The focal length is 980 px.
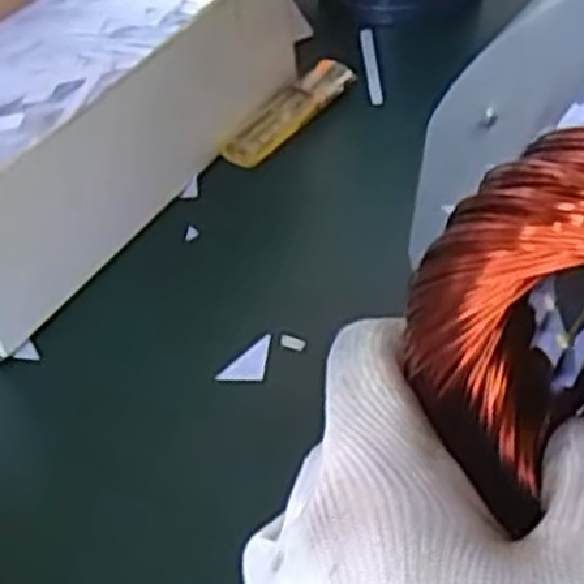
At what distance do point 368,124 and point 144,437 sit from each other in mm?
224

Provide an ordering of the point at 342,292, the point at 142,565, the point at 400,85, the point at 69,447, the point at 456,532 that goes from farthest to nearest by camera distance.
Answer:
the point at 400,85 > the point at 342,292 > the point at 69,447 > the point at 142,565 > the point at 456,532

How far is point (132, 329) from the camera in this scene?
0.403 metres

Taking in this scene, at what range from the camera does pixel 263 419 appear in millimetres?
360

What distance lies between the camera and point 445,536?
180mm

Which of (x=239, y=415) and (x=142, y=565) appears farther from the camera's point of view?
(x=239, y=415)

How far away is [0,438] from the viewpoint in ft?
1.199

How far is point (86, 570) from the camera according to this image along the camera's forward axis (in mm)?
320

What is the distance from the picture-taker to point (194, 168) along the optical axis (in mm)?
476

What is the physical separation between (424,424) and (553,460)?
27 millimetres

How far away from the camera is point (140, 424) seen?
14.23 inches

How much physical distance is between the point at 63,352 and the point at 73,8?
24.2 cm

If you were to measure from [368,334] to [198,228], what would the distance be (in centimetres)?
24.1

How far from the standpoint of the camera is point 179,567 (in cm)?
31.6

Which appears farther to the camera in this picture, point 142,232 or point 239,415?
point 142,232

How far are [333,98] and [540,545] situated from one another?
357 mm

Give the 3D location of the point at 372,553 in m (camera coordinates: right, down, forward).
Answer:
(0.015, 0.048, 0.180)

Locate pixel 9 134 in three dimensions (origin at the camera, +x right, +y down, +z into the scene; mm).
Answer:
(-128, -71, 440)

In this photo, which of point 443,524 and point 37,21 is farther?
point 37,21

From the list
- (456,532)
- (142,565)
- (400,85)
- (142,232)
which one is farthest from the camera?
(400,85)

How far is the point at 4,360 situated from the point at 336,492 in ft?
0.800

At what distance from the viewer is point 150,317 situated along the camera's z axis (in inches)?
16.05

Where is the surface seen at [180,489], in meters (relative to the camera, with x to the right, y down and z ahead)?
(-0.039, 0.069, 0.341)
